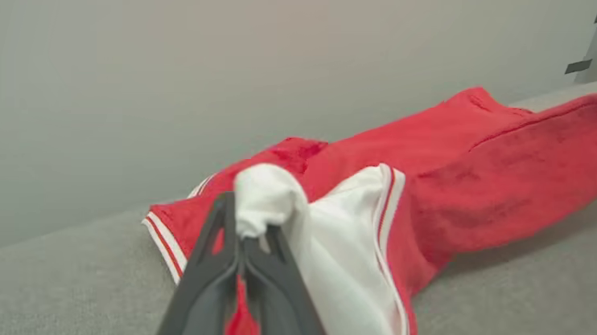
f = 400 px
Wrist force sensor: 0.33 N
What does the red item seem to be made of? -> It seems to be made of soft fabric.
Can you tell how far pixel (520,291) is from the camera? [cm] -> about 27.1 centimetres
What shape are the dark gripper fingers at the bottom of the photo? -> They are long and narrow.
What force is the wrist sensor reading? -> 0.33 N
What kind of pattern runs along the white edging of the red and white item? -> Stripes
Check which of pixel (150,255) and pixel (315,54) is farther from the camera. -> pixel (315,54)
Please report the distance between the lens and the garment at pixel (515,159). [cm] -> about 27.4 centimetres
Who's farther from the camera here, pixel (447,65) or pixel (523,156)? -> pixel (447,65)
